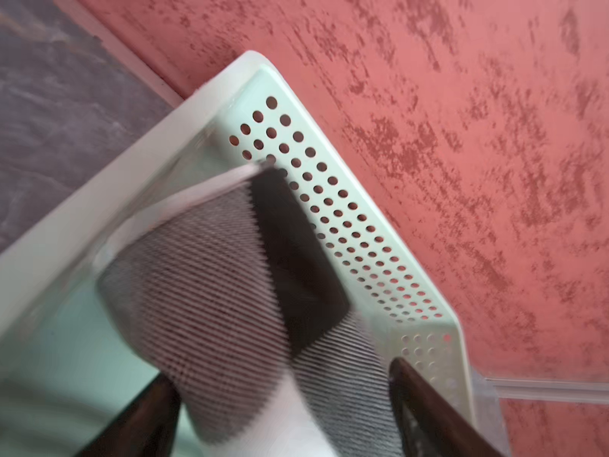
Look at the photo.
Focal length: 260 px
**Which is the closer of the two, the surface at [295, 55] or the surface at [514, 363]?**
the surface at [295, 55]

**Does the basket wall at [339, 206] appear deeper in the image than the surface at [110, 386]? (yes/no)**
yes

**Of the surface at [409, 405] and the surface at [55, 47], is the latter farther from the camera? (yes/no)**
yes

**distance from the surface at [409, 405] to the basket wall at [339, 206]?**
~155 millimetres

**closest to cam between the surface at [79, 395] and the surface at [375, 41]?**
the surface at [79, 395]

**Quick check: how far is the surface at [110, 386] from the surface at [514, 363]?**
~742 millimetres

